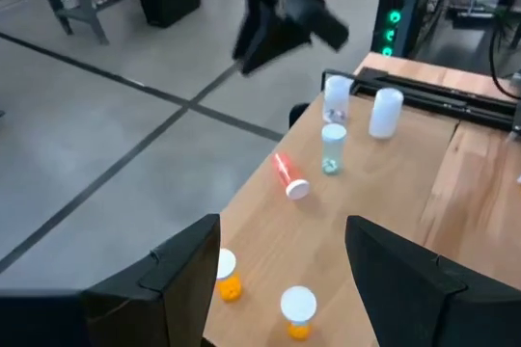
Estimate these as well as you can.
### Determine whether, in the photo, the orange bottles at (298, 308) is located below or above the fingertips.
Below.

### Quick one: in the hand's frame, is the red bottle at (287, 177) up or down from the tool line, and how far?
Down 7.8 centimetres.

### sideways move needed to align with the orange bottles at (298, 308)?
Right 1.7 centimetres.

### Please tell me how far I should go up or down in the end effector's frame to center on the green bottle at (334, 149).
Down 4.0 centimetres.

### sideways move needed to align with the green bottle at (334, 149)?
Right 7.4 centimetres.

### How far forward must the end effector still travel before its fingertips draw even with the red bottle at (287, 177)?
26.5 centimetres.

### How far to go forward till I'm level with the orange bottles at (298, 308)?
8.5 centimetres.

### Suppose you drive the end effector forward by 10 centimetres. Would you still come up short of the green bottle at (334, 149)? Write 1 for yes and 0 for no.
1

